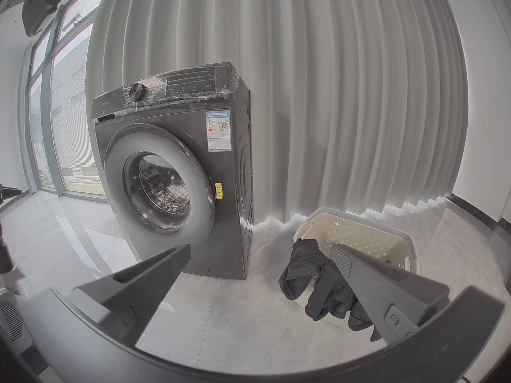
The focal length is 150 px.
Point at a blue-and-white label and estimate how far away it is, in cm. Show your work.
Position in the image: (218, 121)
Endpoints: (217, 110), (219, 151)
Size in pixels = √((219 − 217)² + (151 − 110)²) = 41 px
Real size ≈ 11.0 cm
Distance from the camera = focal length × real size / size in pixels = 150 × 11.0 / 41 = 40.2 cm
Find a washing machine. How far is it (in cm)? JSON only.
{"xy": [173, 134], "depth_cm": 39.7}
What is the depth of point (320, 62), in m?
0.71
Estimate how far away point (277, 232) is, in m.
0.93
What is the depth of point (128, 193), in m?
0.47
